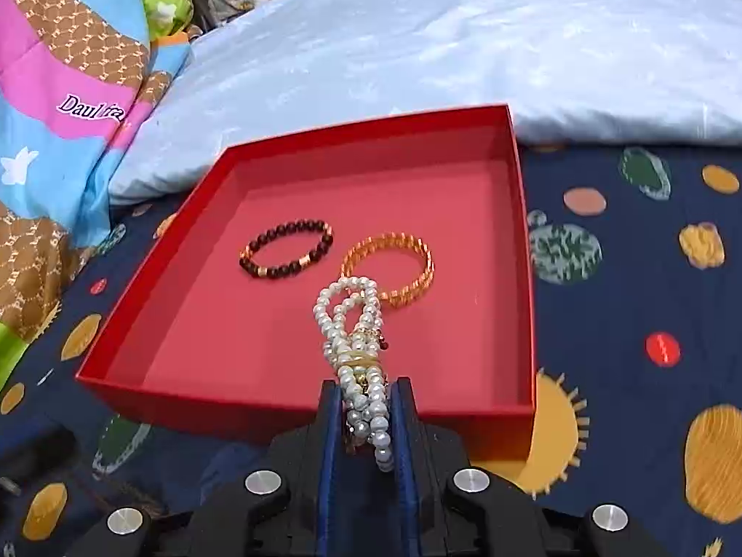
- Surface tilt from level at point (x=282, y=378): 2 deg
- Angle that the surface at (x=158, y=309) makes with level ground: 89 deg
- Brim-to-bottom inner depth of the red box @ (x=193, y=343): 0.048 metres
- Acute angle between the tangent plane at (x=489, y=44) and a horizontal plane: 3 deg
